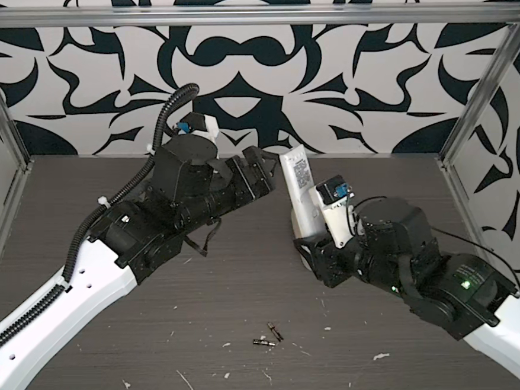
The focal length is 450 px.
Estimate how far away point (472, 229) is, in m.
1.131
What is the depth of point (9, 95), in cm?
112.8
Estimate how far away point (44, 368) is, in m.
0.454
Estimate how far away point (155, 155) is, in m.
0.492
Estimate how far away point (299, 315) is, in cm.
94.2
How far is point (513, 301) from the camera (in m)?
0.464
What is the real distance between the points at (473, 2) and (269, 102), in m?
0.486
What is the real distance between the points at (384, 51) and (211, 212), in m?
0.706
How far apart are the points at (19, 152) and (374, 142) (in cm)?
97.8
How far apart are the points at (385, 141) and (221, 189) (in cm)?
82.1
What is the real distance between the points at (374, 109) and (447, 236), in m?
0.651
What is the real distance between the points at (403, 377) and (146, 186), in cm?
65.8
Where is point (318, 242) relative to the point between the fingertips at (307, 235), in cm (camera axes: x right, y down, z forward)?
-0.3, 0.3, -9.1
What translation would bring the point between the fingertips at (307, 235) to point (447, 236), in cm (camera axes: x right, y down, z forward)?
16.2, -0.8, -11.8
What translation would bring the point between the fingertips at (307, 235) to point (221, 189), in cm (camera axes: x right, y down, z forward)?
-13.9, -7.0, -12.9
